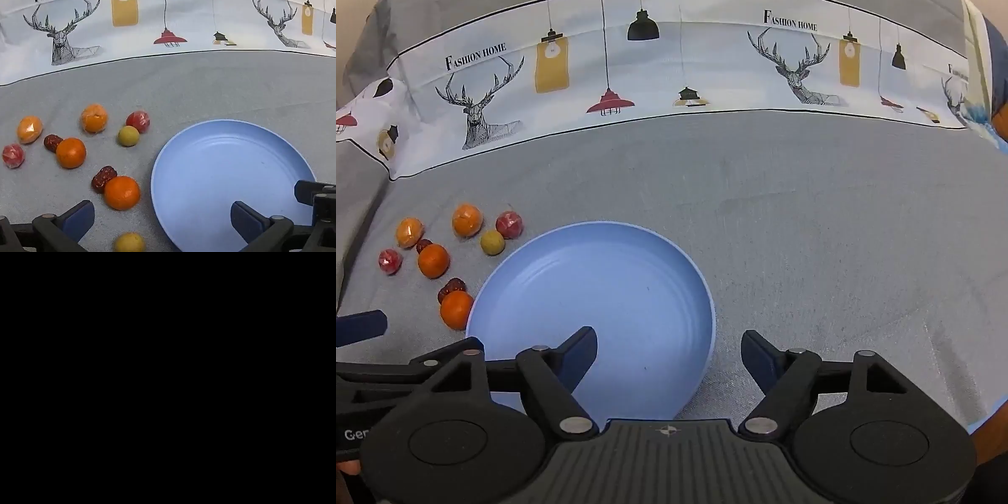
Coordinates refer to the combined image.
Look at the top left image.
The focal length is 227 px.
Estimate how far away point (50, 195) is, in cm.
23.6
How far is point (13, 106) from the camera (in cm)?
33.5
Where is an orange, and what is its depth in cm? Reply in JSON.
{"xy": [122, 192], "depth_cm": 22.3}
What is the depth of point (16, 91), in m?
0.36
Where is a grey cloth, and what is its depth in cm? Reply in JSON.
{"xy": [231, 91], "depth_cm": 37.6}
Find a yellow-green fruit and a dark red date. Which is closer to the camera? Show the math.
Yellow-green fruit: at (129, 246), depth ≈ 18.9 cm
Dark red date: at (104, 179), depth ≈ 23.9 cm
Compare the depths: 18.9 < 23.9
Answer: yellow-green fruit
